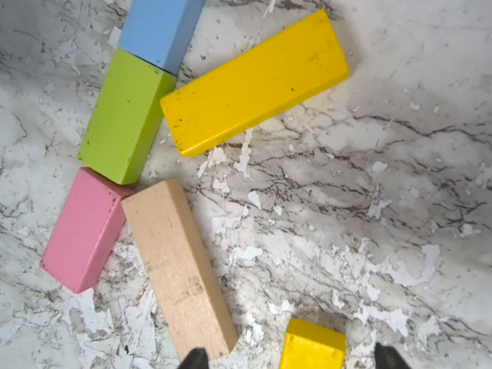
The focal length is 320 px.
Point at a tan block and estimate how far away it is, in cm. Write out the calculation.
Location: (157, 209)
Endpoints: (148, 188), (213, 358)
Apparent size = sqrt((213 - 148)^2 + (358 - 188)^2) = 182 px
Physical size: about 8.9 cm
Depth = focal length * physical size / apparent size = 320 * 8.9 / 182 = 15.6 cm
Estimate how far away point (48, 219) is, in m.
0.198
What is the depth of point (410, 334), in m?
0.163
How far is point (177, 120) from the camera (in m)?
0.163
